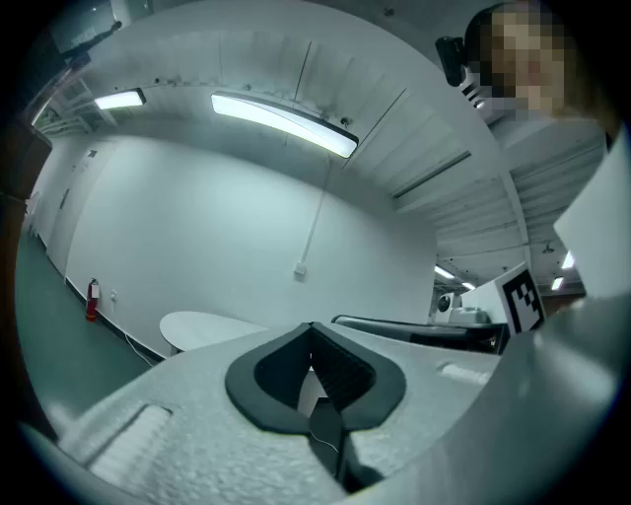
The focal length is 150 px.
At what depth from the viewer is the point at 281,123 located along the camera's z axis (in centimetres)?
84.9

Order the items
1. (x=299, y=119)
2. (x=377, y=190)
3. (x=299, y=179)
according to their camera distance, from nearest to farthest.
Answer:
(x=299, y=119), (x=299, y=179), (x=377, y=190)

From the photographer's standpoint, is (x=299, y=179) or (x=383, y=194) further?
(x=383, y=194)

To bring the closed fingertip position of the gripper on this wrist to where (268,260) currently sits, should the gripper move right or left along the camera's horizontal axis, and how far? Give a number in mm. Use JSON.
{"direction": "left", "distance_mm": 403}

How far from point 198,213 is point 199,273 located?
1.712 feet

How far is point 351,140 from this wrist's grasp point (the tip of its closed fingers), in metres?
1.140

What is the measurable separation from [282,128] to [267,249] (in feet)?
3.132

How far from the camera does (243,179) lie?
123.2 cm

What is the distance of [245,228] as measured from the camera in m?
1.198

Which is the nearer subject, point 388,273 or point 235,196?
point 235,196

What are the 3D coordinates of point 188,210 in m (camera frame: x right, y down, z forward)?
(-1.118, -0.362, 1.059)

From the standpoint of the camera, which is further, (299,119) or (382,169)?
(382,169)

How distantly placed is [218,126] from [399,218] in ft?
7.985

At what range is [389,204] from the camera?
1706mm

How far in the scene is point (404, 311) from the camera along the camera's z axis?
1.594m

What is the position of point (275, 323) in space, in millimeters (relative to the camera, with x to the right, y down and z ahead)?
(-339, 613, 1177)

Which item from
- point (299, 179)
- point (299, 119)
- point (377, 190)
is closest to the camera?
point (299, 119)

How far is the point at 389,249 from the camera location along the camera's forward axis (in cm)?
161.7

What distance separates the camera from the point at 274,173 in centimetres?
132.5

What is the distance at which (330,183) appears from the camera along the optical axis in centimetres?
148.8

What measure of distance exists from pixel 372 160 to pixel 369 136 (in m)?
0.287

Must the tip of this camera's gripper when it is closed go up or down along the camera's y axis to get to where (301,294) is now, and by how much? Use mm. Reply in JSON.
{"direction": "down", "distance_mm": 324}

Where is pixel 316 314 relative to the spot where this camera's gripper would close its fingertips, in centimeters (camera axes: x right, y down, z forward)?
(0.7, 51.7, 117.8)

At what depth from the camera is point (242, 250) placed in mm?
1171

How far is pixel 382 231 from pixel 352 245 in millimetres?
445

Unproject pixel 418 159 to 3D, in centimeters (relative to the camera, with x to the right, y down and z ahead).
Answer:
(100.0, -89.5, 113.5)

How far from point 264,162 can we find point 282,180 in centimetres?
27.1
